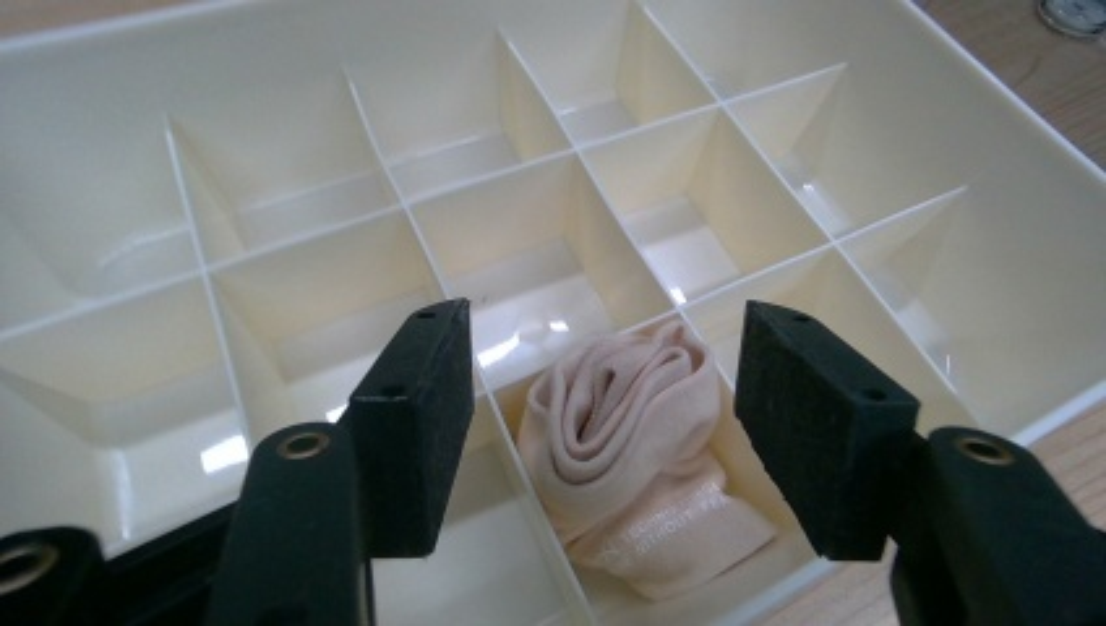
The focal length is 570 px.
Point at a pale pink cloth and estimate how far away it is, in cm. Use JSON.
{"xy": [624, 402], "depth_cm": 13.2}
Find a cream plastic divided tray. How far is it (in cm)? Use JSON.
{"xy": [293, 168], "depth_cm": 21.3}
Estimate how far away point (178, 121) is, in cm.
17.9
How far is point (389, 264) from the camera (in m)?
0.19
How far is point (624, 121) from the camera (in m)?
0.25
